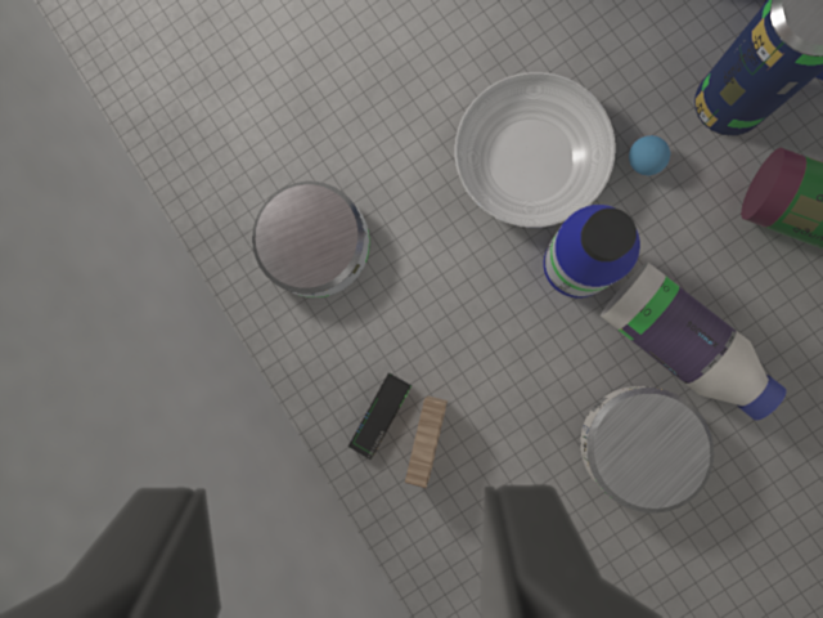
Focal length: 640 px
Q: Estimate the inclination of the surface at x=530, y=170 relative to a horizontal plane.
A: About 0°
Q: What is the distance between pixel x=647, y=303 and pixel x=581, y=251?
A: About 7.5 cm
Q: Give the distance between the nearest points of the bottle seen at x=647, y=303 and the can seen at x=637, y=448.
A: About 1.0 cm
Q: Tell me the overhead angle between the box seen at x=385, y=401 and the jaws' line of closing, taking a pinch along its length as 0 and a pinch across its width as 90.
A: About 61°
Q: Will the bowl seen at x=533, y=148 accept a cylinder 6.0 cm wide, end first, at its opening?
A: Yes
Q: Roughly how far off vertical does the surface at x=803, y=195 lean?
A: About 72°
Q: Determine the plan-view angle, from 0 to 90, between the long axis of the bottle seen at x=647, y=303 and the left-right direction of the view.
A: About 40°
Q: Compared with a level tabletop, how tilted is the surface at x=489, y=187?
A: About 31°
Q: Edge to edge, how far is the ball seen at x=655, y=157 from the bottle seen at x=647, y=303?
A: About 6.8 cm
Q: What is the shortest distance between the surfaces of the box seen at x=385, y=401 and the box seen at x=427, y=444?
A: About 1.4 cm
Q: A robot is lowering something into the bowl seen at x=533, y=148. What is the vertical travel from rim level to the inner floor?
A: About 2.6 cm
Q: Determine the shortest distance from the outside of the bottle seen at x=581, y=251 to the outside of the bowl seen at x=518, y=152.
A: About 0.4 cm
